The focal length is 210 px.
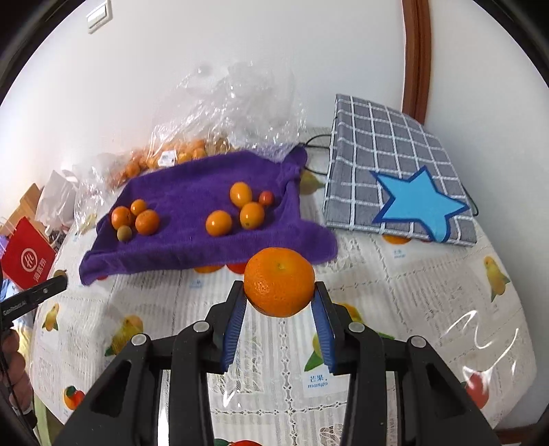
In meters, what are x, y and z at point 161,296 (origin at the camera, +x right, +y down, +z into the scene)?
(-0.144, 0.078, 0.226)

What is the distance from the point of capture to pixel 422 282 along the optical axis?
0.197m

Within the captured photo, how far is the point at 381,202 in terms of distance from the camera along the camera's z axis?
258 mm

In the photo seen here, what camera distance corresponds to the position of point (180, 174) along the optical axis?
365mm

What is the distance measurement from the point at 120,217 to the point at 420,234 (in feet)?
1.470

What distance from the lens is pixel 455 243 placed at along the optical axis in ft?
0.687

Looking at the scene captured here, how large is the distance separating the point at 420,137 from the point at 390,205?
0.697 ft

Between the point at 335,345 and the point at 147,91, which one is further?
the point at 147,91

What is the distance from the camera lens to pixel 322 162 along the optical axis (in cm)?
36.7

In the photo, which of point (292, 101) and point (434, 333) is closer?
point (434, 333)

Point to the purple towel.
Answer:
(206, 213)

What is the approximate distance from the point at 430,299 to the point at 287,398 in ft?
0.587

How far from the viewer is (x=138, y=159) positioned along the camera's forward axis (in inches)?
17.60

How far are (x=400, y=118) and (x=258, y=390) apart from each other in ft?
1.655

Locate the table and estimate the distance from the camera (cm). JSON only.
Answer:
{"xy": [429, 292], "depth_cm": 18.8}

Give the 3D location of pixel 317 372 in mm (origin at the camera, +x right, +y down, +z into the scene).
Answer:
(35, 124, 157)

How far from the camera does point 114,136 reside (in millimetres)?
442

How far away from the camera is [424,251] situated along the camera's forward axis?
0.726 ft

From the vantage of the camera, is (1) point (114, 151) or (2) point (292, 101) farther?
(1) point (114, 151)
